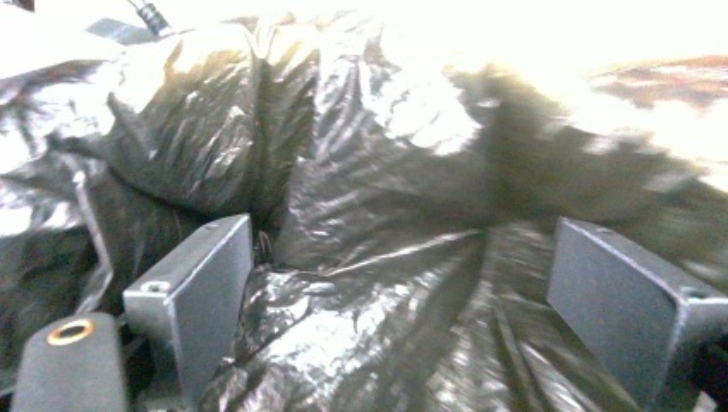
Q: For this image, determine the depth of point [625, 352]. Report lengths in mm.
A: 74 millimetres
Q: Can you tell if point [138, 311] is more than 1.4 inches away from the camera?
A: yes
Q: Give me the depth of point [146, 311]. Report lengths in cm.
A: 6.2 centimetres
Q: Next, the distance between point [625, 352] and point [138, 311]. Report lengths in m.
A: 0.091 metres
